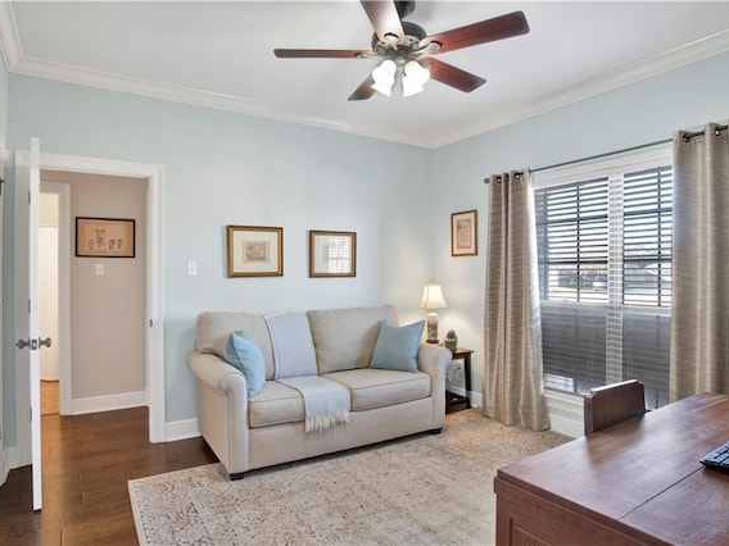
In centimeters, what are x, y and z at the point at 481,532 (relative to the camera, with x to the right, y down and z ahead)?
(57, 127, 230)

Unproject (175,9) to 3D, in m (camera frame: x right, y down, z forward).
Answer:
(-1.00, -1.39, 2.47)

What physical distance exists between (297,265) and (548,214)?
217 cm

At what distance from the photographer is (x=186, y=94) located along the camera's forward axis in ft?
11.8

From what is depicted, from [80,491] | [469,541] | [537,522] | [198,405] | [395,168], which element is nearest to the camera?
[537,522]

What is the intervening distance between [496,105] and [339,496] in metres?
3.20

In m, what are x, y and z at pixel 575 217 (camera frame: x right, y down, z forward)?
(1.64, -0.43, 3.69)

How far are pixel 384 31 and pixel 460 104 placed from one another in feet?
6.19

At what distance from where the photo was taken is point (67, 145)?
3214 mm

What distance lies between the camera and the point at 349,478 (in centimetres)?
290

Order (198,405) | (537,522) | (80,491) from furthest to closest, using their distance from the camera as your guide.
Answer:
(198,405) > (80,491) > (537,522)

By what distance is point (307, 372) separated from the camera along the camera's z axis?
364cm

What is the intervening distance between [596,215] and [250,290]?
276 centimetres

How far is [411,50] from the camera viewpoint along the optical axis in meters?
2.39

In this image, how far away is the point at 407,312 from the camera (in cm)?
480

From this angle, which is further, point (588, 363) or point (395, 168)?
point (395, 168)

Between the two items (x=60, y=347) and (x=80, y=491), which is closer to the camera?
(x=80, y=491)

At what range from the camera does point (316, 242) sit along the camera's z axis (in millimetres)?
4236

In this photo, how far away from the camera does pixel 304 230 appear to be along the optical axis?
4.19 m

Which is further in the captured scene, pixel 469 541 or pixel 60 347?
pixel 60 347

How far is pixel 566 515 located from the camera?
3.60ft

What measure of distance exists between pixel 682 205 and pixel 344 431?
8.47ft

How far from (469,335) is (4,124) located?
155 inches
